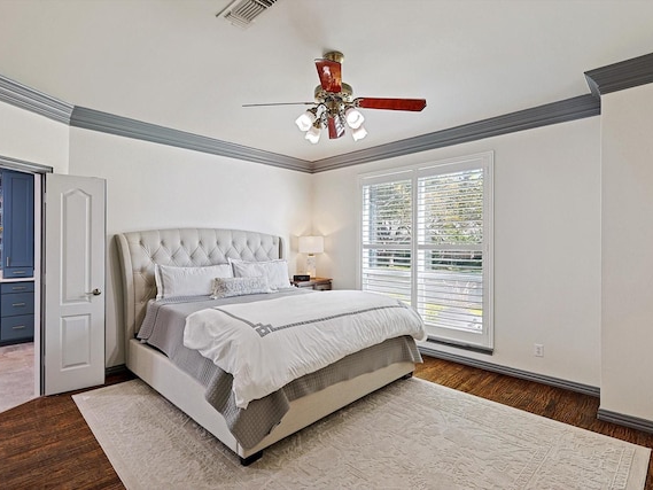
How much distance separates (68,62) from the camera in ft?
8.74

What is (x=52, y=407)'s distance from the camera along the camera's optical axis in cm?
304

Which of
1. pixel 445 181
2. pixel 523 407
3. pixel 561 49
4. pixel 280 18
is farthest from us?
pixel 445 181

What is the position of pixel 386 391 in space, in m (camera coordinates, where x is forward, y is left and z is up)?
(3.48, -0.57, -1.42)

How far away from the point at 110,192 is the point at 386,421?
3.62 metres

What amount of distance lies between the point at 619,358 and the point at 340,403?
226 centimetres

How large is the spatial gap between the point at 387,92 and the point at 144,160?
9.34 ft

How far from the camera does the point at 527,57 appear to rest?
8.94 feet

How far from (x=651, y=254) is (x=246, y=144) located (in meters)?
4.41

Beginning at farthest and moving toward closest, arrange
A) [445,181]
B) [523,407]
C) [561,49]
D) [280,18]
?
[445,181] → [523,407] → [561,49] → [280,18]

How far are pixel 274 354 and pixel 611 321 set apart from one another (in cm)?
272

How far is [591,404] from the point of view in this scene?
10.8ft

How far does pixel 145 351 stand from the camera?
11.3 feet

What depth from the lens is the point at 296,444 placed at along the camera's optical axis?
101 inches

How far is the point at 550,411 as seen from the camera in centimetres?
315

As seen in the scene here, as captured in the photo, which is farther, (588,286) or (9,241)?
(9,241)

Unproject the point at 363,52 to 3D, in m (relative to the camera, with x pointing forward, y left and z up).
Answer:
(2.59, -0.26, 1.39)

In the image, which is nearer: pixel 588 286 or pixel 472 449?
pixel 472 449

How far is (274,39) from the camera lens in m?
2.41

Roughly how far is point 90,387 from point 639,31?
5.34 meters

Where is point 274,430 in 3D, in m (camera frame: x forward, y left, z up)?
(2.43, 0.36, -1.27)

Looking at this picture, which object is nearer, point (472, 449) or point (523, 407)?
point (472, 449)

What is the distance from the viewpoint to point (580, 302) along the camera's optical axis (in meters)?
3.53
